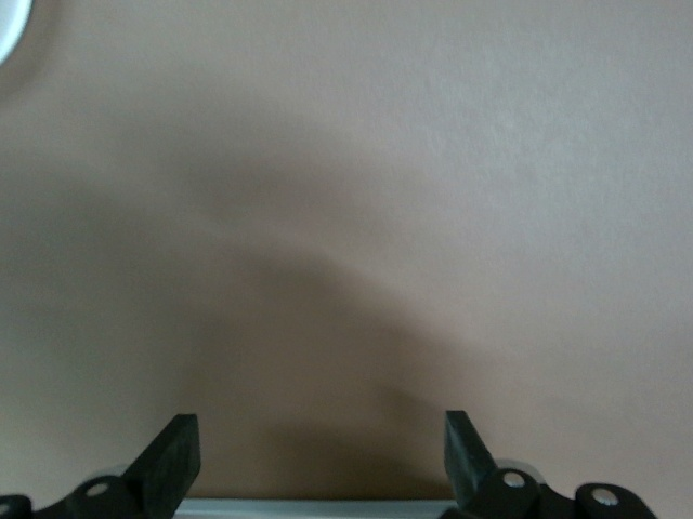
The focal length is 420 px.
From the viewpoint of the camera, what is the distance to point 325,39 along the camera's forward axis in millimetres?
216

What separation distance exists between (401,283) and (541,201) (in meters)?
0.091

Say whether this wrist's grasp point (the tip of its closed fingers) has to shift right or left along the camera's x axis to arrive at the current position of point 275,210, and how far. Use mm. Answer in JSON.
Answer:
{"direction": "left", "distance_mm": 33}

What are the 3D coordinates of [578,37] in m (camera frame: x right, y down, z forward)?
(0.114, -0.114, 0.208)

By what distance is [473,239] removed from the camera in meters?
0.242

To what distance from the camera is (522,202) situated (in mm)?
233

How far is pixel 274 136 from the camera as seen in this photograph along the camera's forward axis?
0.232 m

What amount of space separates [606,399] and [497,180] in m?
0.161

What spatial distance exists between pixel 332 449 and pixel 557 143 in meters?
0.240

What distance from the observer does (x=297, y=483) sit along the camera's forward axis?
0.995 ft

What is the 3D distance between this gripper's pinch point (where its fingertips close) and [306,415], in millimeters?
129

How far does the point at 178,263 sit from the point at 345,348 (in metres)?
0.118

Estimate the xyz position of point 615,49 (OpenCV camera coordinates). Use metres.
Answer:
(0.133, -0.108, 0.208)

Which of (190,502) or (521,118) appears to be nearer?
(521,118)

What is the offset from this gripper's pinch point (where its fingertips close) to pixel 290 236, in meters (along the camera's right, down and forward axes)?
(-0.025, -0.079, 0.084)

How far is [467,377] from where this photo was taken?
26.8 cm

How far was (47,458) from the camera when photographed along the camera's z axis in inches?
12.35

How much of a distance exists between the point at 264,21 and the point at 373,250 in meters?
0.135

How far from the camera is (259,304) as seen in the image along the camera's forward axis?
263mm

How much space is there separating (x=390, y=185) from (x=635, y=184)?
13.3cm

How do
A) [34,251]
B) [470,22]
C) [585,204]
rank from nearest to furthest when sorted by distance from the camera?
[470,22], [585,204], [34,251]

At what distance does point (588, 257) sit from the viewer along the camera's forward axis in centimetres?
24.0

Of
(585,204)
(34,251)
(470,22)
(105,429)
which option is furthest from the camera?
(105,429)

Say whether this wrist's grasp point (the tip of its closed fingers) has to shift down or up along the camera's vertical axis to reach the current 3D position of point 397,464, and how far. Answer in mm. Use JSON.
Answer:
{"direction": "down", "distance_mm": 78}

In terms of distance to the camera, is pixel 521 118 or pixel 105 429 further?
pixel 105 429

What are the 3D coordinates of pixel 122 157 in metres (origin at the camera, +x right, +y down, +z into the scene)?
(-0.132, -0.062, 0.242)

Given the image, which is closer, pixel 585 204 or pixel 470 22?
pixel 470 22
